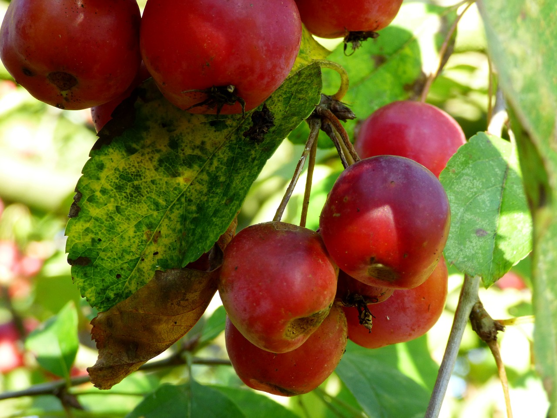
Along the viewing direction, how far away is the apple stem near (298, 167)?
A) 1.2 in B) 4.4 in C) 8.3 in D) 2.3 in
C) 8.3 in
How far does the camera sit from the cluster of red apples near (346, 259)?
A) 13.1 in B) 7.8 in C) 22.0 in D) 4.6 in
B) 7.8 in
What is the depth value of the ripe red crabapple near (277, 284)?
A) 3.5 in B) 7.6 in
B) 7.6 in
